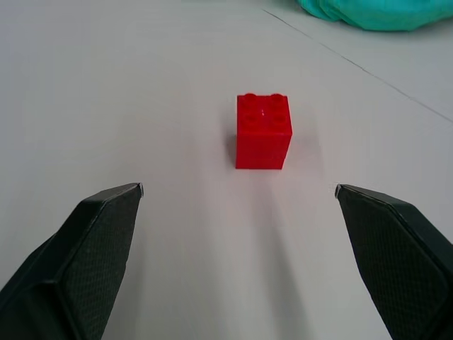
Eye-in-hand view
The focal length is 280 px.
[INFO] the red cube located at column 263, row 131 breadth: 0.03 meters
